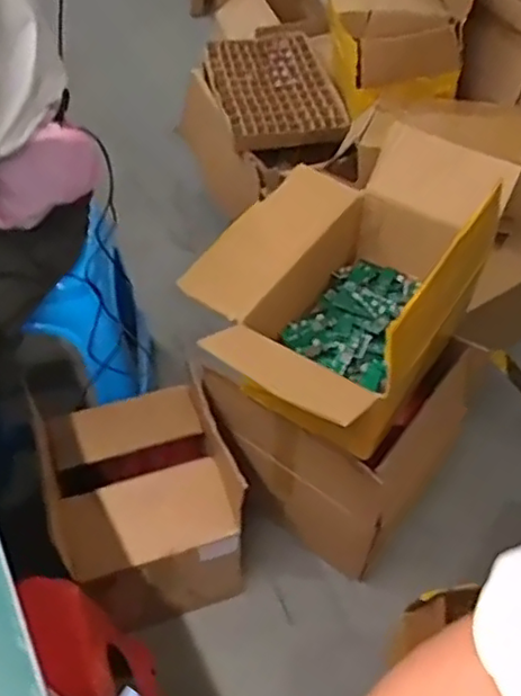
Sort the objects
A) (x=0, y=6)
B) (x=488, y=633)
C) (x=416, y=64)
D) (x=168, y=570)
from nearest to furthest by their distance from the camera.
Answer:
(x=488, y=633) < (x=0, y=6) < (x=168, y=570) < (x=416, y=64)

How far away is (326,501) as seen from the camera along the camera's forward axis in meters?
1.101

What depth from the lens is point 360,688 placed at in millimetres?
1207

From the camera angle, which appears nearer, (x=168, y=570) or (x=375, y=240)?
(x=168, y=570)

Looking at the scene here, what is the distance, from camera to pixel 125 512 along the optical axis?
1.029 metres

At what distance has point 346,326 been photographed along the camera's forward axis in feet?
3.536

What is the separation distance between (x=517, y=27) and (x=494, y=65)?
0.087 metres

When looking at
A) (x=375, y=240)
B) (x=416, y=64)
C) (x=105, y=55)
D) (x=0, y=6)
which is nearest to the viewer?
(x=0, y=6)

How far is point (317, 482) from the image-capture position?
3.602 ft

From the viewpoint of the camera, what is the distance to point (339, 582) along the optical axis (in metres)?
1.271

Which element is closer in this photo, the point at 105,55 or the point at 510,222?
the point at 510,222

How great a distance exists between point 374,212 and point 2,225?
1.878 feet

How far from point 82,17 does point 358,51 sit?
988 mm

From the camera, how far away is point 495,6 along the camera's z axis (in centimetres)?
149.7

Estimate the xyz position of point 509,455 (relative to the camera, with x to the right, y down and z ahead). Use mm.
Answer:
(496, 217, 1358)

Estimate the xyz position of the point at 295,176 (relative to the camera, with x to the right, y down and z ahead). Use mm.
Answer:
(55, -268, 1094)

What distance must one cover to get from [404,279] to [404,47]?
61.1 cm

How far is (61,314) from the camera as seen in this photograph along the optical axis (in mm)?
1137

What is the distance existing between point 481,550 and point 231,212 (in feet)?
3.723

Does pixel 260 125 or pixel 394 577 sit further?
pixel 260 125

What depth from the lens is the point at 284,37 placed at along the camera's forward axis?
1878 millimetres

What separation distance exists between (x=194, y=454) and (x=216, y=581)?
0.705ft

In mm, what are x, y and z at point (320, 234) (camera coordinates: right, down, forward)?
(94, -177, 1093)
